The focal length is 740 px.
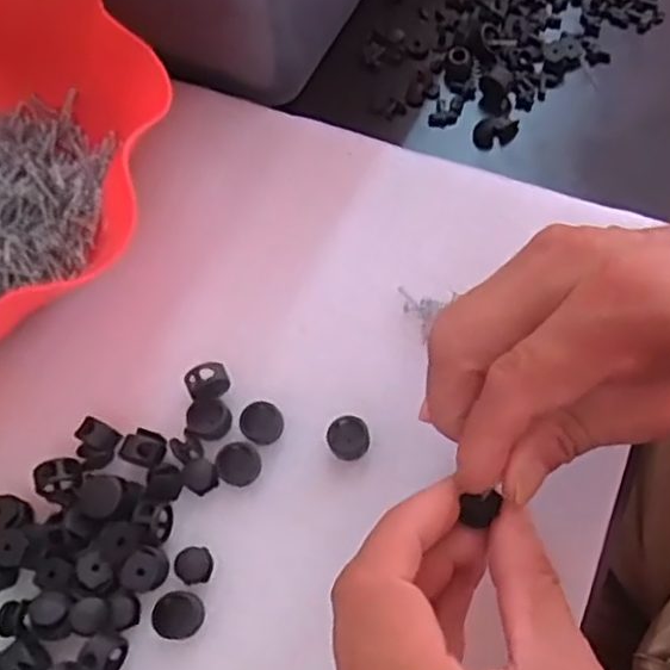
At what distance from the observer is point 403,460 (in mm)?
307

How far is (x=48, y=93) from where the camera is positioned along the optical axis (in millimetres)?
399

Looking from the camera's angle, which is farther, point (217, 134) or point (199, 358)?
point (217, 134)

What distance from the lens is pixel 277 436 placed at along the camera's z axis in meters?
0.32

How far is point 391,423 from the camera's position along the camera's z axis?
12.39 inches

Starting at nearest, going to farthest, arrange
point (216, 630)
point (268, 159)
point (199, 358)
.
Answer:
1. point (216, 630)
2. point (199, 358)
3. point (268, 159)

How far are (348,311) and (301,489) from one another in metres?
0.08

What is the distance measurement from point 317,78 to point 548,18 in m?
0.14

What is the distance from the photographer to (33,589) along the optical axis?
1.005ft

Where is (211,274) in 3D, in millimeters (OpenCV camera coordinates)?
(-55, -28, 359)

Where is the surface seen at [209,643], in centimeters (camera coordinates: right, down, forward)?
(-4.5, 11.7, 29.2)

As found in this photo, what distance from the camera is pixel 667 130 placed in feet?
1.19

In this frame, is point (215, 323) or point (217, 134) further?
point (217, 134)

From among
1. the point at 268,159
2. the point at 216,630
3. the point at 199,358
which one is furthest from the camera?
the point at 268,159

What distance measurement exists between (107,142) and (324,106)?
107 mm

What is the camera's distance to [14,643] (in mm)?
291

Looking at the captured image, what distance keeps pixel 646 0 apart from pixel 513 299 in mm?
289

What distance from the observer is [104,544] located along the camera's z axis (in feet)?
0.97

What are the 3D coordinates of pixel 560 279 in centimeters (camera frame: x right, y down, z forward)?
(6.7, -1.6, 21.1)

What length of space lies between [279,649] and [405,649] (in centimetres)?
12.4

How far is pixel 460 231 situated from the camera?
0.34 meters

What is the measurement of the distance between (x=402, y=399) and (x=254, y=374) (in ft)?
0.22

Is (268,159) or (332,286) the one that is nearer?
(332,286)
